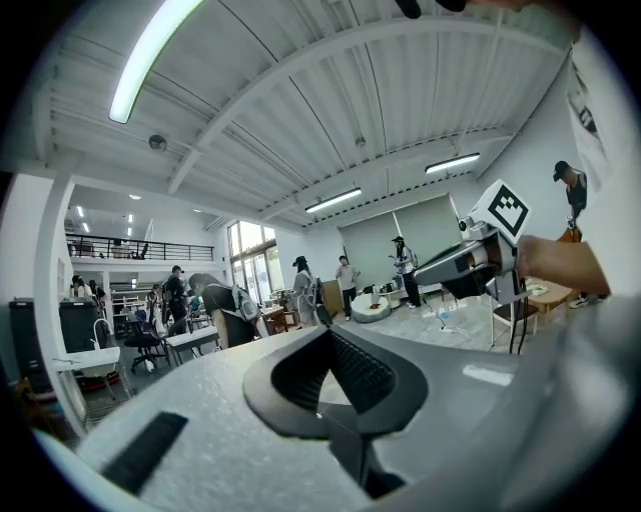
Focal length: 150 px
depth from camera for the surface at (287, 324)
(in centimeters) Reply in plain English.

The camera sees the surface at (287, 324) at a depth of 274.5 centimeters.

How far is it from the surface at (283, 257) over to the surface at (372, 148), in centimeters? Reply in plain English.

The segment joining the surface at (283, 257) and the surface at (372, 148) has a length of 423.7 centimeters.

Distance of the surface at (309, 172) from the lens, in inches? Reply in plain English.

Relative to the camera, the surface at (309, 172) sits at a depth of 92.0 inches.

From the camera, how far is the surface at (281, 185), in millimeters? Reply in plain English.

The surface at (281, 185) sits 2497 millimeters from the camera.

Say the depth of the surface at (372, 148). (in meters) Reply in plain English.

The distance from the camera to the surface at (372, 148) is 2.009 meters.

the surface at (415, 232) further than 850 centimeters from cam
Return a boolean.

false

